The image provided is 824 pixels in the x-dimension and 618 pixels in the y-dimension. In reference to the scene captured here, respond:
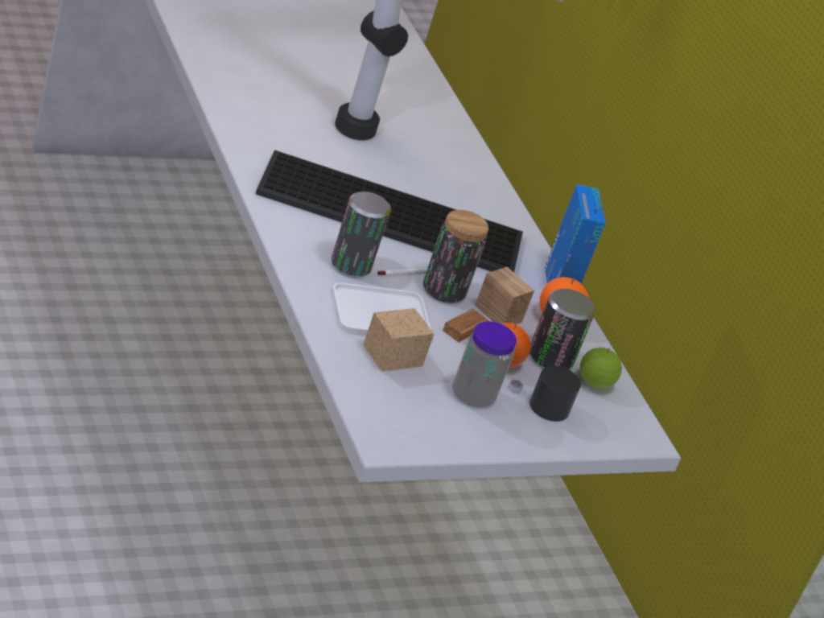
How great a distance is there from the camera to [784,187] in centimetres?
325.6

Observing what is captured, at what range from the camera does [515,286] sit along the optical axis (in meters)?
3.046

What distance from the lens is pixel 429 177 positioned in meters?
3.355

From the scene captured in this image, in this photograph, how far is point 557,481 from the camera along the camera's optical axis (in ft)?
12.852

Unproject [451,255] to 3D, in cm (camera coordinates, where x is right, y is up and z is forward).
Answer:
(6.0, 8.2, 301.7)

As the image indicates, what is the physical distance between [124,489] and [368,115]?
813 mm

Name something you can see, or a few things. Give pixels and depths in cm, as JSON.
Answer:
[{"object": "keyboard", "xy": [405, 217], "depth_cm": 320.3}]

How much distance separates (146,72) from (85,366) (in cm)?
79.7

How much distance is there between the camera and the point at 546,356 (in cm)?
298.8

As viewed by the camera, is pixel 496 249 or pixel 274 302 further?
pixel 274 302

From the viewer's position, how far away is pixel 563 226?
3161mm

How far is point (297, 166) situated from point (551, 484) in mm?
997

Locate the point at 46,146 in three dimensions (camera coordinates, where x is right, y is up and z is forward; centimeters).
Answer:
(-80.2, 35.7, 433.0)

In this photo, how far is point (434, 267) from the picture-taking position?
3.048 metres

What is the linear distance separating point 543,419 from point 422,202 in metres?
0.519

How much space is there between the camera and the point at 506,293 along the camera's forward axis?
9.941ft

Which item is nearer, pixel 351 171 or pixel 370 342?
pixel 370 342

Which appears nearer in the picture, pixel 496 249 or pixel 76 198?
pixel 496 249
